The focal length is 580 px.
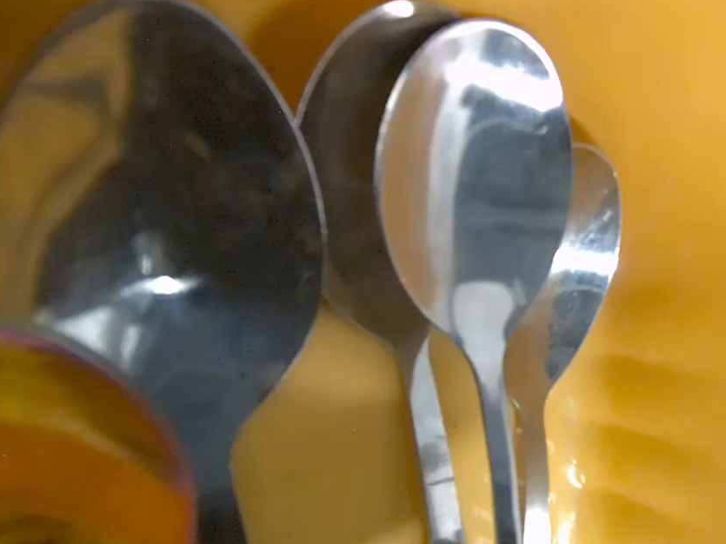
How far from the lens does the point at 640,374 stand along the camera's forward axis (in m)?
0.12

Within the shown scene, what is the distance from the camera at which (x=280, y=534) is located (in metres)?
0.10

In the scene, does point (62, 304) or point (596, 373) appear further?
point (596, 373)

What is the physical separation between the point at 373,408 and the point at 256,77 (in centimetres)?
5.6

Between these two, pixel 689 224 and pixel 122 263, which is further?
pixel 689 224

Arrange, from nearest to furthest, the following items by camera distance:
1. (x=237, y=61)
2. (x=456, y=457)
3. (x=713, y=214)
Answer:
(x=237, y=61) < (x=713, y=214) < (x=456, y=457)

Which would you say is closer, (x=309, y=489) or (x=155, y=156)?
(x=155, y=156)

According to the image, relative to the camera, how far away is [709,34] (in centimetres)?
7.1

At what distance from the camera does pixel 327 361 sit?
0.323ft

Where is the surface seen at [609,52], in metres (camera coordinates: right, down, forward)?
(0.038, -0.032, 0.085)

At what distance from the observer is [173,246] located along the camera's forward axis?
0.07 meters

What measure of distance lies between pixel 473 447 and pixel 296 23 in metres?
0.07

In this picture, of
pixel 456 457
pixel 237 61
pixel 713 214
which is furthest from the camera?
pixel 456 457

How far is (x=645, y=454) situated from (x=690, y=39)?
0.278 ft

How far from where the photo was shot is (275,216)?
73mm

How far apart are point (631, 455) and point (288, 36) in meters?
0.10

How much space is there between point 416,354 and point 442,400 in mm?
13

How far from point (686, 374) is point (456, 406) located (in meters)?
0.05

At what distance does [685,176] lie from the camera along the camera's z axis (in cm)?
9.1

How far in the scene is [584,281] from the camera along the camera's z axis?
0.321 feet

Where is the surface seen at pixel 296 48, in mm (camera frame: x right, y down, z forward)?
(-8, -28, 83)

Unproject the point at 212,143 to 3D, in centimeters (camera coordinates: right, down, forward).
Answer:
(-1.4, -1.3, 6.9)

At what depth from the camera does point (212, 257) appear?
7.1 cm
